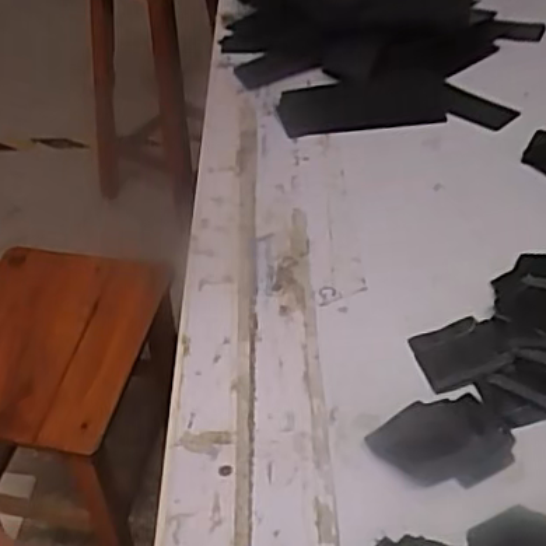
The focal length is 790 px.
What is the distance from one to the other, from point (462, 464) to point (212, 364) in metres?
0.172

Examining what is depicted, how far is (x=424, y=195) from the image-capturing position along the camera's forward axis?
665mm

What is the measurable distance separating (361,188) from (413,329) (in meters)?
0.174

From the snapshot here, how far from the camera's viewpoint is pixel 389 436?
47.2 cm

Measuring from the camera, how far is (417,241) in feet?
2.015

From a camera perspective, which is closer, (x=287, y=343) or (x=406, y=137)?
(x=287, y=343)

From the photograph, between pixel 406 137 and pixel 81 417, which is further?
pixel 81 417

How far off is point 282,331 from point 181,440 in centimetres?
11.4

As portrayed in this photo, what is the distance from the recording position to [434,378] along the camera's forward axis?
0.508m

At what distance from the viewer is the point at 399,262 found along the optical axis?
1.970 feet

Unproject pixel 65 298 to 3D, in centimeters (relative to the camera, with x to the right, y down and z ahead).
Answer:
(-27.6, 3.4, 103.2)

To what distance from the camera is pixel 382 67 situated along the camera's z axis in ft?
2.719

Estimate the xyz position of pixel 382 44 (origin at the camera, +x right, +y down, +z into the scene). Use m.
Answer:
(0.114, -0.238, 0.828)

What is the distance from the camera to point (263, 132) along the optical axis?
76.1 centimetres

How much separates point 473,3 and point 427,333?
1.579ft

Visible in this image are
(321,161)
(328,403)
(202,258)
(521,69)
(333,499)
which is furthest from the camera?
(521,69)

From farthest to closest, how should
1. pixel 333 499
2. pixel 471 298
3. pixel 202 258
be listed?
pixel 202 258 → pixel 471 298 → pixel 333 499

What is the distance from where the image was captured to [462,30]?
85.7 centimetres

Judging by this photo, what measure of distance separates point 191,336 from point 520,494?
23.2 centimetres

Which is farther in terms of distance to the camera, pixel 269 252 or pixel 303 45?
pixel 303 45

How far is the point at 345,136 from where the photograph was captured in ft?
2.461

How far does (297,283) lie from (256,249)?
56 mm

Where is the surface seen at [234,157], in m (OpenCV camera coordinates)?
(-0.036, -0.107, 0.727)
